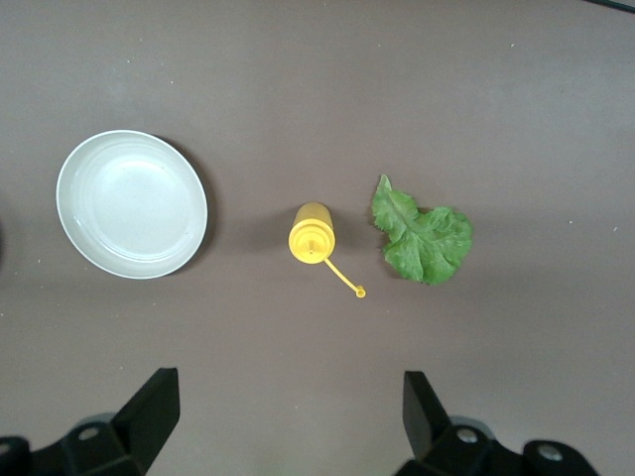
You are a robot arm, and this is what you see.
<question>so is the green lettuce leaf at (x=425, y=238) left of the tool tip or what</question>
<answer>Nope</answer>
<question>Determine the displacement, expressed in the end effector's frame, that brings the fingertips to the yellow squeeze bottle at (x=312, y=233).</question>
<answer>Right by 0.5 cm, up by 4.0 cm and forward by 22.7 cm</answer>
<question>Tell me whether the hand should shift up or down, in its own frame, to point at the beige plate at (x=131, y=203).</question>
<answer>Up</answer>
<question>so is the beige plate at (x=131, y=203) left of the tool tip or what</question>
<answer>Yep</answer>
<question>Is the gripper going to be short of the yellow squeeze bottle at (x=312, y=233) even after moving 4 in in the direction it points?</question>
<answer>Yep</answer>
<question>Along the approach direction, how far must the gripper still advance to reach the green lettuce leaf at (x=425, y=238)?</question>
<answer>36.5 cm</answer>
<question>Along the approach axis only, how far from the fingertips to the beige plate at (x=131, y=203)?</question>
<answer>36.9 cm</answer>
